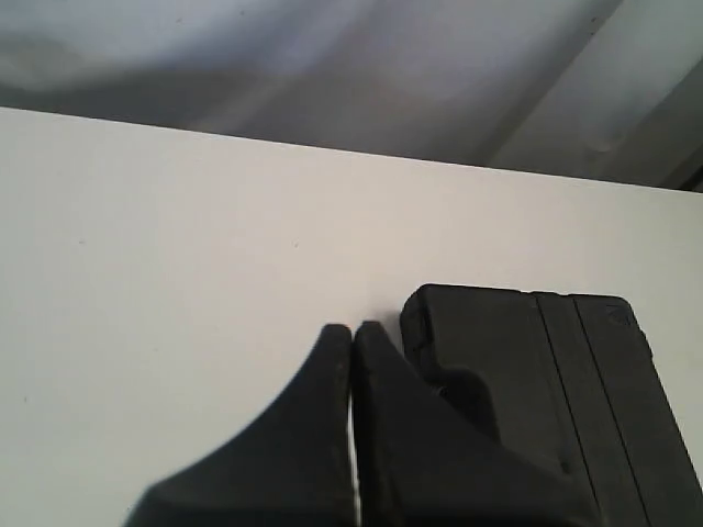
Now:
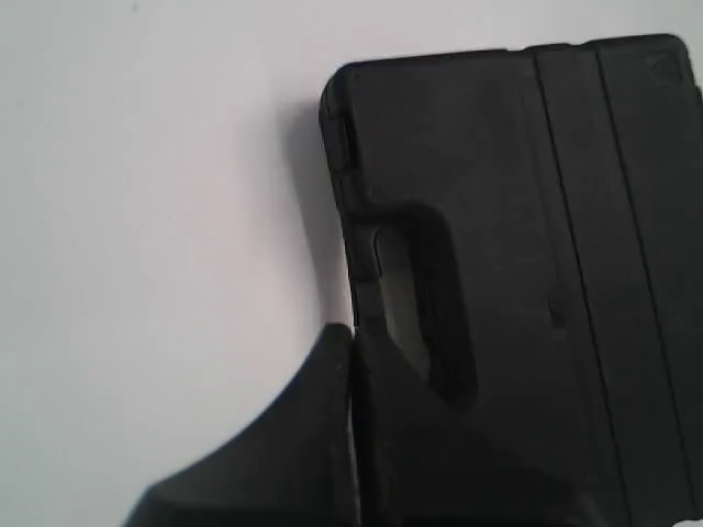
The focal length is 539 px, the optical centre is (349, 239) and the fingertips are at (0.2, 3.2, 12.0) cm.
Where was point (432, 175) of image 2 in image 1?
[477, 354]
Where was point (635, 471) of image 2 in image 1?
out of view
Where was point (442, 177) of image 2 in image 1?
[483, 357]
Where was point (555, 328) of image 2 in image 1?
[564, 470]
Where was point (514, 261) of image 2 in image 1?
[532, 418]
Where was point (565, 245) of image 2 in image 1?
[565, 414]
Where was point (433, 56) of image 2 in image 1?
[476, 288]
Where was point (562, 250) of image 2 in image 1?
[564, 417]
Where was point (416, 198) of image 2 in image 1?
[467, 367]
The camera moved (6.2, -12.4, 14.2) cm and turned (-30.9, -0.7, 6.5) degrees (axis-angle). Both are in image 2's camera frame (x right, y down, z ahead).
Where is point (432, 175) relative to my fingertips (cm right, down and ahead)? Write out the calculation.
Same point in image 1: (477, 354)
Lens distortion: small
With the camera's turn undone = (477, 354) rotated by (30.9, 0.7, -6.5) degrees = (485, 39)
Disparity in y = 39 − 175 = -136 px
Pixels from centre = 39 − 239 = -200 px
Depth = (focal length × move down − pixels from centre × move ahead) / disparity = (539 × (-12.4) − (-200) × 14.2) / (-136) = (-6683.6 − (-2840)) / (-136) = -3843.6 / (-136) = 28.3 cm
Right of the camera = (x − centre x) × depth / focal length = (432 − 349) × 28.3 / 539 = 4.4 cm
Down from the camera = (y − centre y) × depth / focal length = (175 − 239) × 28.3 / 539 = -3.4 cm
Offset = (right, down, depth) − fingertips = (4.4, -3.4, 28.3) − (0.2, 3.2, 12.0) = (4.2, -6.6, 16.3) cm
Between the fingers? no
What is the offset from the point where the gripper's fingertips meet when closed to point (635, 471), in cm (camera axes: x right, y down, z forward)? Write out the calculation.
Same point in image 1: out of view, so can't triangulate
Estimated depth ≈ 27.9 cm
Right of the camera ≈ 14.6 cm
Down from the camera ≈ 11.9 cm
Offset = (right, down, depth) − fingertips = (14.6, 11.9, 27.9) − (0.2, 3.2, 12.0) = (14.4, 8.7, 15.9) cm
Between the fingers? no
